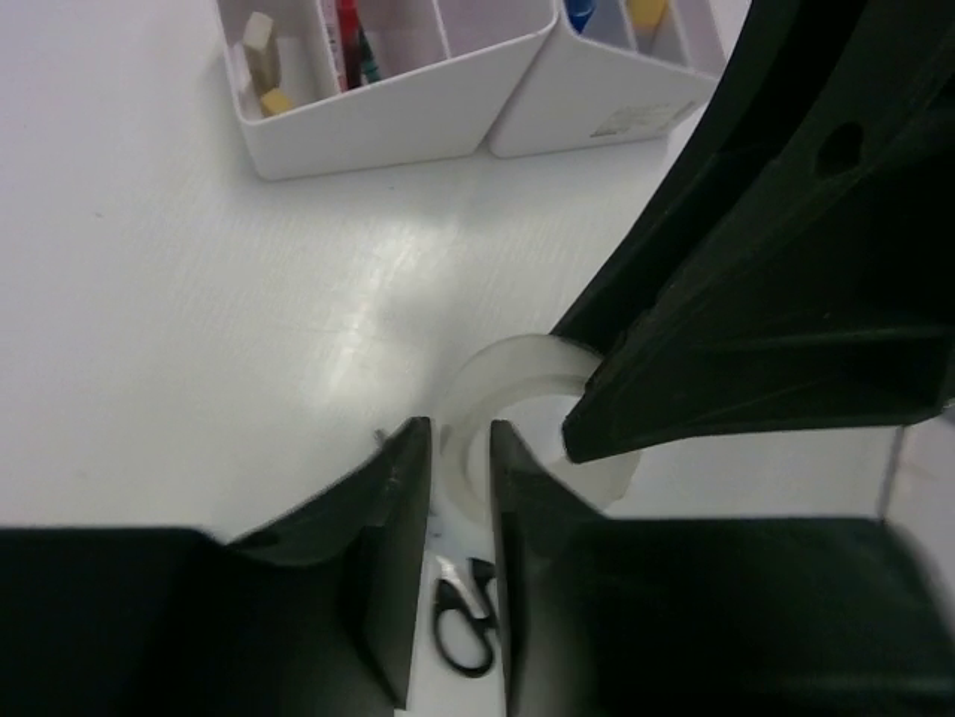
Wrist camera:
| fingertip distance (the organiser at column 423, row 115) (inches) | 9 |
